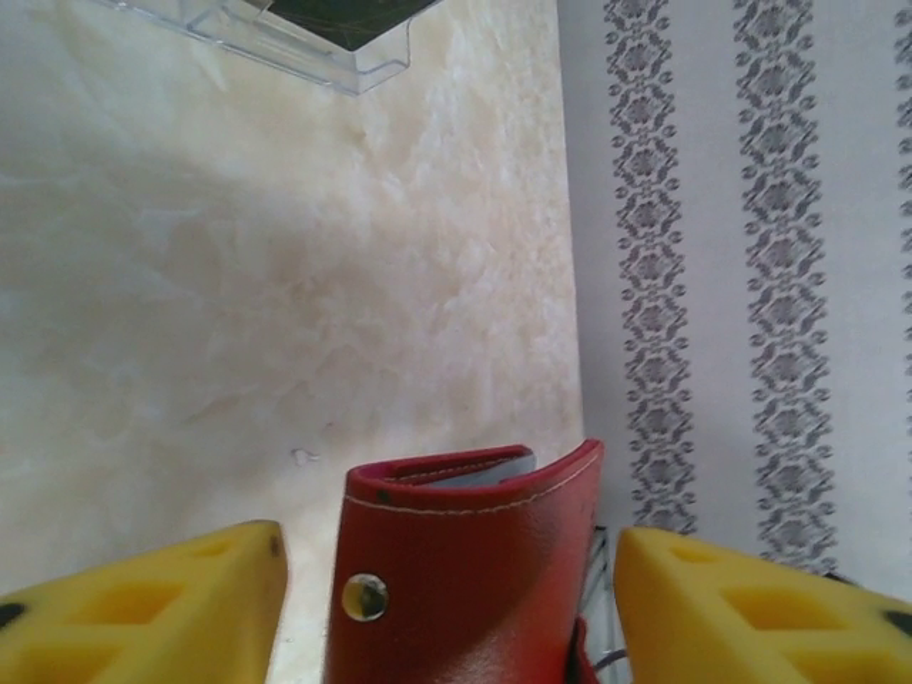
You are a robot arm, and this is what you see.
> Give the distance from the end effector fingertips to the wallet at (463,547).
1.3 cm
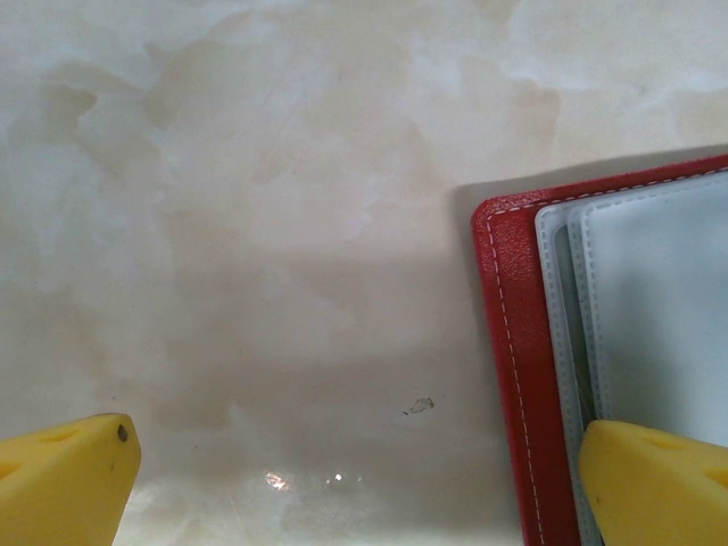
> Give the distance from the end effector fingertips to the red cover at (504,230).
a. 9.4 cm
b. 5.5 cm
b
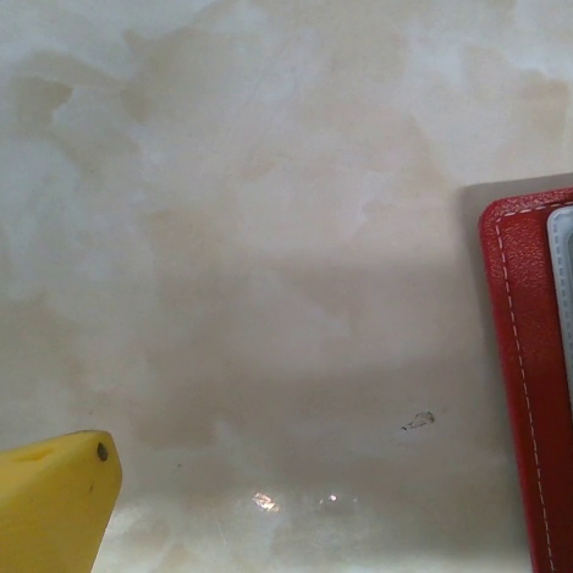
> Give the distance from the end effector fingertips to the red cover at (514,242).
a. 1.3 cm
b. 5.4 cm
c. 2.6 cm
b
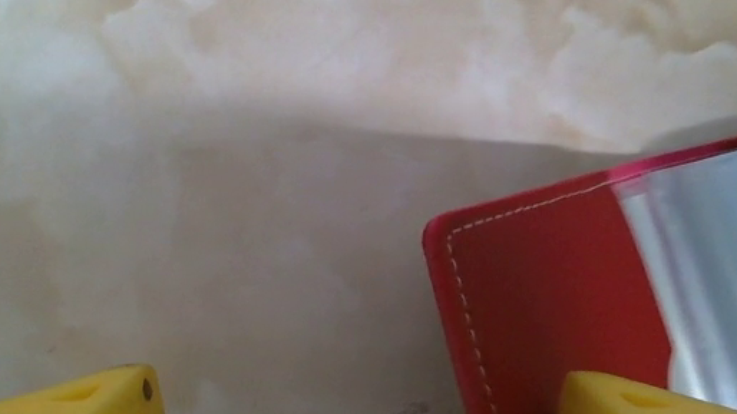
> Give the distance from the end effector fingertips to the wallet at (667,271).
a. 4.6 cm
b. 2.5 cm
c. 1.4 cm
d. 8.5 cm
d
